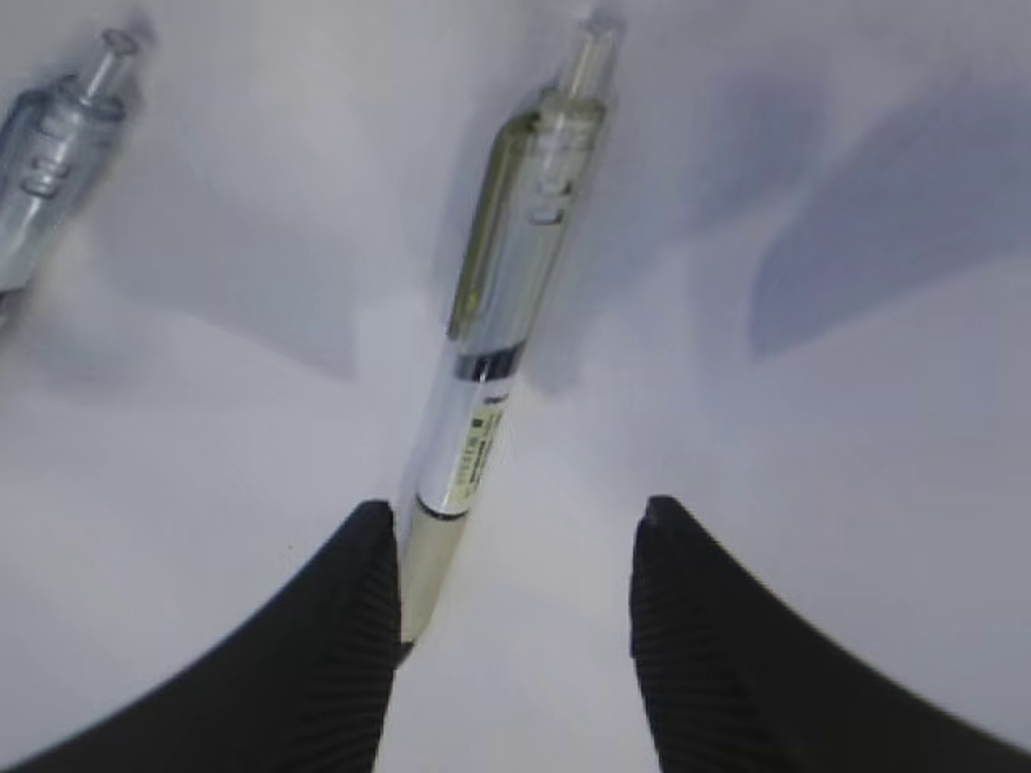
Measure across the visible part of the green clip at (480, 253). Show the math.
Actual size ≈ 4.1 cm
Edge pixels: (456, 338), (519, 117)
Size in the image = √((519 - 456)² + (338 - 117)²) = 230 px
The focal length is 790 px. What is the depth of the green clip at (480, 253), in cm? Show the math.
Distance from the camera = focal length · actual size / size in the image = 790 · 4.1 / 230 = 14.1 cm
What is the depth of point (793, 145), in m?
0.127
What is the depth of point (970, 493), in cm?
15.6
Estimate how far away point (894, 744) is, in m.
0.062
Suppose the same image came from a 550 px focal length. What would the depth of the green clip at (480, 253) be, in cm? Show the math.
Distance from the camera = focal length · actual size / size in the image = 550 · 4.1 / 230 = 9.8 cm
